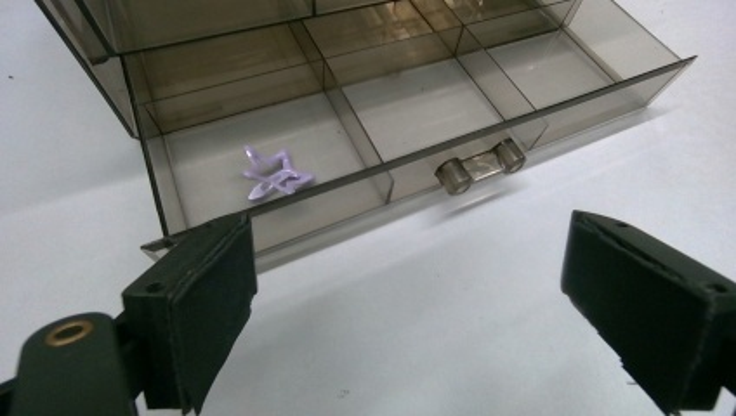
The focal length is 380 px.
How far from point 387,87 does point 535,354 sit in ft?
0.429

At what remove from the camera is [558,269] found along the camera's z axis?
0.142m

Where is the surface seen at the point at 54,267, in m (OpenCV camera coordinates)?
(-0.108, 0.020, 0.128)

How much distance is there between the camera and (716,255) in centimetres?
14.9

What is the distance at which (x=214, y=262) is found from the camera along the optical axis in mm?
66

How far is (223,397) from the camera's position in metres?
0.113

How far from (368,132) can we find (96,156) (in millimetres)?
113

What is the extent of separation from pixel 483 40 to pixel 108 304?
0.664ft

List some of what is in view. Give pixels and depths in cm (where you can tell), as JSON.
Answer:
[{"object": "small clear handle", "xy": [479, 163]}, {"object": "small purple star-shaped clip", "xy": [276, 174], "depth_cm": 15.0}]

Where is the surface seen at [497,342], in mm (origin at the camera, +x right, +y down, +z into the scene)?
(43, 45, 126)

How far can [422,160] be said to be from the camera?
127 millimetres

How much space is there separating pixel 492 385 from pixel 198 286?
0.099 meters

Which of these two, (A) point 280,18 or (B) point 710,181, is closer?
(A) point 280,18

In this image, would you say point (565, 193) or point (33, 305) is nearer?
point (33, 305)

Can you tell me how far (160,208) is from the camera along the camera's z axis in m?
0.108

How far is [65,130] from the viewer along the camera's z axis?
0.158 metres

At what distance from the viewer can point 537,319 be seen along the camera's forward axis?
0.131 m

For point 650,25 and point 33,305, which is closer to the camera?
point 33,305
